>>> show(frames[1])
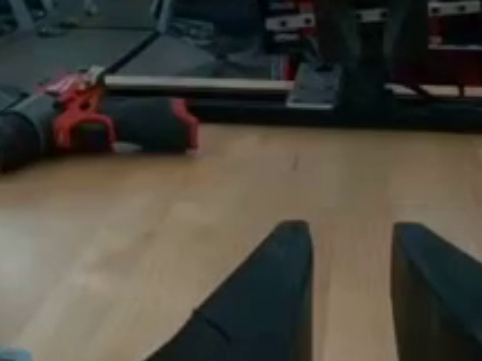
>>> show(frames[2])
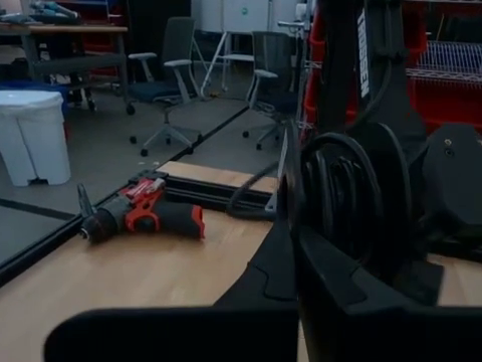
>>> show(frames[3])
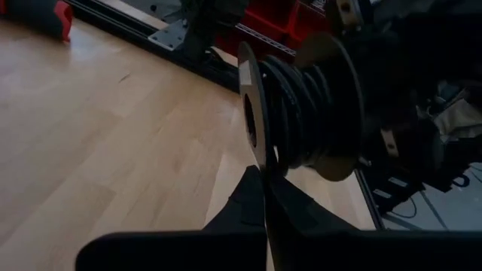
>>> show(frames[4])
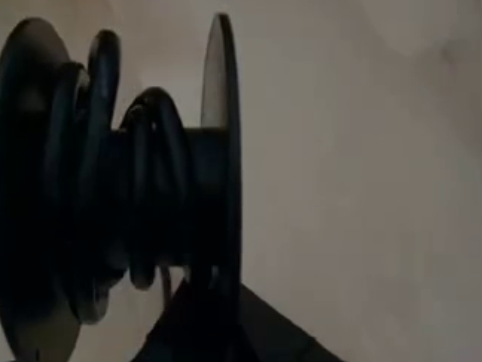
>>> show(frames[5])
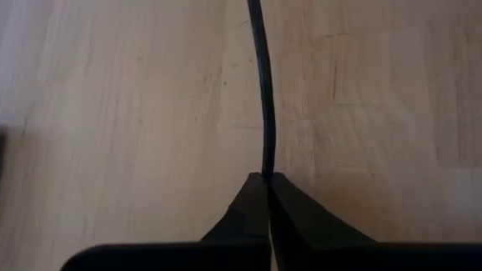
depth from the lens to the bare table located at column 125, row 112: 144 mm.
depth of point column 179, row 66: 140 mm.
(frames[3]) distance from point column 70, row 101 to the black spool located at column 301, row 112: 289 mm.
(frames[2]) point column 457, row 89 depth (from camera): 1652 mm.
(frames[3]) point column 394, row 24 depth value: 147 mm.
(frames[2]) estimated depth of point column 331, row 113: 470 mm.
